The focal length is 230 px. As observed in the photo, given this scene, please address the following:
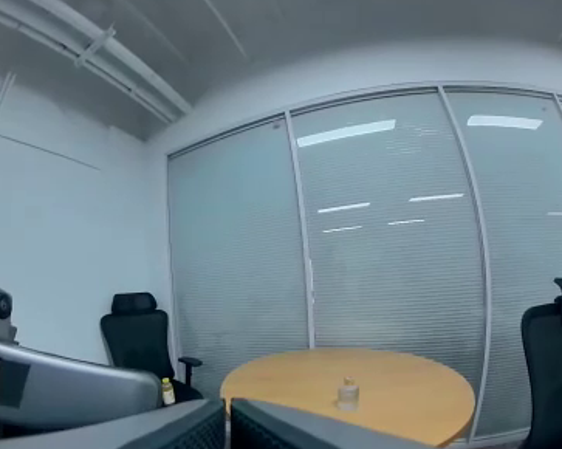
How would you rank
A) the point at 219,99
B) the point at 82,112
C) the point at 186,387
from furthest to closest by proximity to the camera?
the point at 219,99
the point at 82,112
the point at 186,387

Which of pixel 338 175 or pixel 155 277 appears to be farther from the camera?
pixel 155 277

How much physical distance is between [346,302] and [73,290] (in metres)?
1.737

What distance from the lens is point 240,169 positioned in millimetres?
1715

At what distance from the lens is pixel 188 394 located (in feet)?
3.781

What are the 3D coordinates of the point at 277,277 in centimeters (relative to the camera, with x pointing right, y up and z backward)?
(-1.4, -34.2, -149.9)

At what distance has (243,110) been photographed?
180.4 cm

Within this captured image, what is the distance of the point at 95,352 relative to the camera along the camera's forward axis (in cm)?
107.9

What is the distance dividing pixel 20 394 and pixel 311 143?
1735 mm

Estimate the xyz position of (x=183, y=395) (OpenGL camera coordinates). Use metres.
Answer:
(-0.592, -1.081, -1.136)

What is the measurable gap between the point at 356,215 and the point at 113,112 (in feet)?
6.825

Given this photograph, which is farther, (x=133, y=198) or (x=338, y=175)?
(x=133, y=198)

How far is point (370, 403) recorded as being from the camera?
617 millimetres

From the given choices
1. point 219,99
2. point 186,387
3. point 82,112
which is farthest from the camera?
point 219,99

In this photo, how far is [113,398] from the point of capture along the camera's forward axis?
6.9 centimetres

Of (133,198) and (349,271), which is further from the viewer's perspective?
(133,198)

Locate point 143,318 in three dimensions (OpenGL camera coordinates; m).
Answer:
(-0.998, -0.659, -1.410)

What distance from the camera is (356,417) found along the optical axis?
0.540m

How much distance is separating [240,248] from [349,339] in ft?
3.029

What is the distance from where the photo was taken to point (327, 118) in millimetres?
1641

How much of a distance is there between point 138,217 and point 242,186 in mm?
921

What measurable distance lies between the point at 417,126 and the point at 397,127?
0.437 ft

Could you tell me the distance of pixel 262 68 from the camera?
1.854 m
